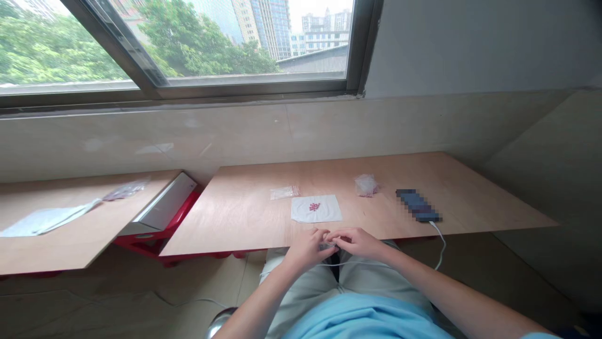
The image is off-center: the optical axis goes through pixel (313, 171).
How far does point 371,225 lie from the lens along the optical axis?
493 millimetres

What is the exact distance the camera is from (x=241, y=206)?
586mm

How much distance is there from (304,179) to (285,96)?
0.438 meters

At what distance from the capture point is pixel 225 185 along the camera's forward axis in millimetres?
691

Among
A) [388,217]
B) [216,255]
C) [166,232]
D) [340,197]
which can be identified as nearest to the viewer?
[388,217]

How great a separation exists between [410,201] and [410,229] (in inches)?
5.43

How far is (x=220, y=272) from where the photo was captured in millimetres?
953

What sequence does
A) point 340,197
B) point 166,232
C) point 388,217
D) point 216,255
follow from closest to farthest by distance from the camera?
point 388,217, point 340,197, point 166,232, point 216,255

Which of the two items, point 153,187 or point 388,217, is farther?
point 153,187

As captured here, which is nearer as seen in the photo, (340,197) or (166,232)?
(340,197)

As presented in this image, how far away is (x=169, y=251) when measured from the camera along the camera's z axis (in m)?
0.453

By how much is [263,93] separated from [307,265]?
709mm

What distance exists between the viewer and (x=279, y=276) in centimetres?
31.6

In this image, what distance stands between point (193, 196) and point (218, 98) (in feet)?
2.210

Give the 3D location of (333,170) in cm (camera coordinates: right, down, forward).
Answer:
(9.6, -0.9, 74.6)

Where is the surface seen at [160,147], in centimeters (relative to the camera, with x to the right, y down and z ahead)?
(-78.0, -16.3, 78.0)

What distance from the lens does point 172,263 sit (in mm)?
974

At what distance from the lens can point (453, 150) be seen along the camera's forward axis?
2.739 feet

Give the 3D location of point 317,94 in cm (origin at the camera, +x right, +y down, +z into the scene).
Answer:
(1.4, -37.8, 56.6)

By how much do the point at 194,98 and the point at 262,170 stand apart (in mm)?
440

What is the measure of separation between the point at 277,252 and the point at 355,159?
639 mm

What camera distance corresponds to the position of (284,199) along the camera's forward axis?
23.81 inches
